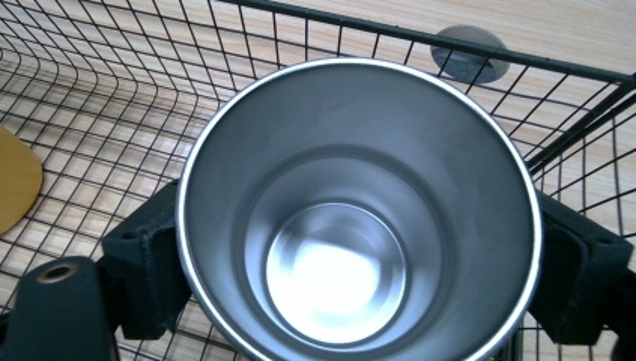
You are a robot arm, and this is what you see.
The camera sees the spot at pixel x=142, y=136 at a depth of 18 centimeters.
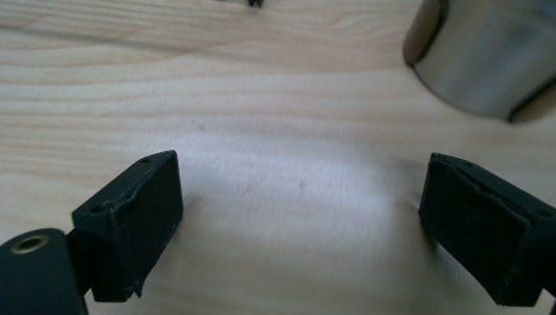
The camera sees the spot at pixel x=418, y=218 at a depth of 10 centimeters.
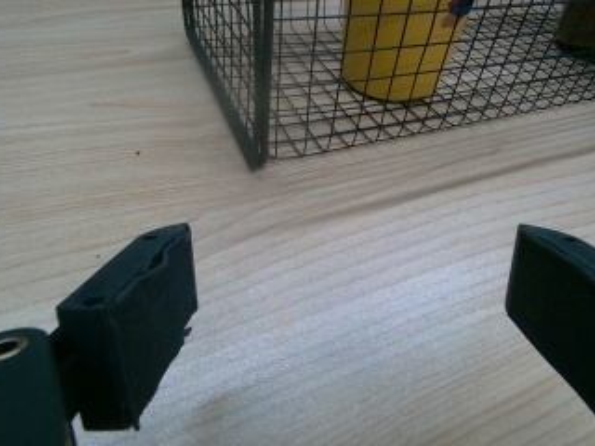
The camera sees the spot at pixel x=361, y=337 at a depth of 13 centimeters.
